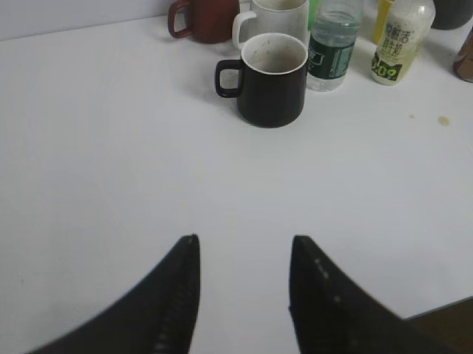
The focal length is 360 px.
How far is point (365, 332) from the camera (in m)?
0.068
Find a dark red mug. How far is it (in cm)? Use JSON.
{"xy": [209, 18], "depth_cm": 55.5}
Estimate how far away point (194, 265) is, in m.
0.104
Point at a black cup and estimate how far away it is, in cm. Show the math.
Location: (270, 92)
Edge pixels: (261, 35), (261, 126)
Size in the image = 126 - 35 = 91 px
True size ≈ 11.5 cm
Depth = focal length * true size / size in the image = 360 * 11.5 / 91 = 45.5 cm
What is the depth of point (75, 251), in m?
0.370
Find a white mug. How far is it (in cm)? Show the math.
Location: (281, 16)
Edge pixels: (233, 24), (307, 24)
Size in the image = 307 - 233 = 74 px
True size ≈ 10.8 cm
Depth = focal length * true size / size in the image = 360 * 10.8 / 74 = 52.5 cm
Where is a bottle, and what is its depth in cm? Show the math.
Location: (335, 29)
Edge pixels: (311, 38), (352, 48)
Size in the image = sqrt((352 - 311)^2 + (48 - 38)^2) = 42 px
True size ≈ 5.5 cm
Depth = focal length * true size / size in the image = 360 * 5.5 / 42 = 47.1 cm
